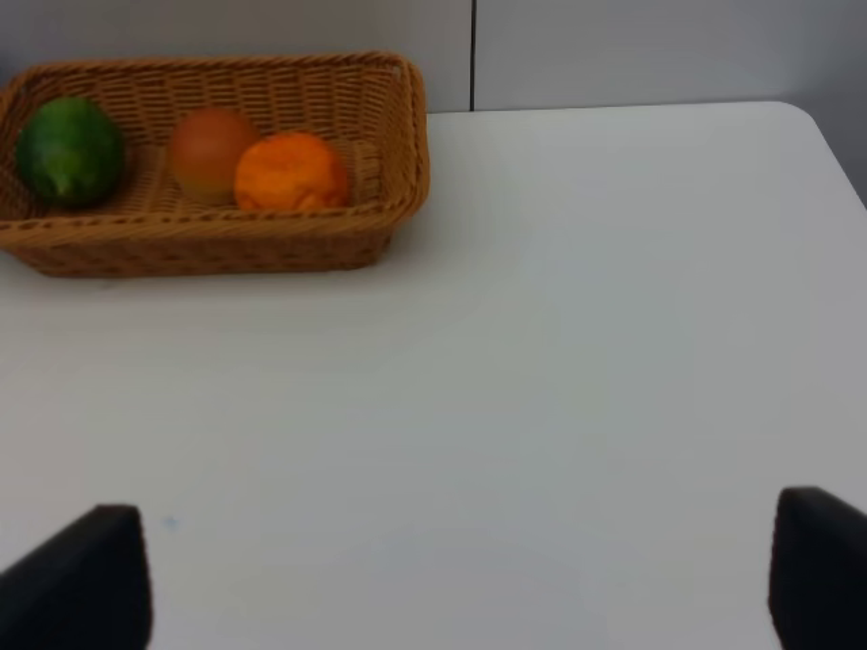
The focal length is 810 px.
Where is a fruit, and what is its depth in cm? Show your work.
Position in the image: (71, 142)
Endpoints: (70, 98), (70, 206)
Size in pixels = 206 - 98 = 108 px
Actual size ≈ 7.3 cm
Depth = focal length * actual size / size in pixels = 810 * 7.3 / 108 = 54.8 cm
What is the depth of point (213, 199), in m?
0.567
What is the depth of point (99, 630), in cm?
10.4
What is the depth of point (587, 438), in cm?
45.0
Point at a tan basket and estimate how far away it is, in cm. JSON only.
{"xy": [356, 100], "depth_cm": 62.1}
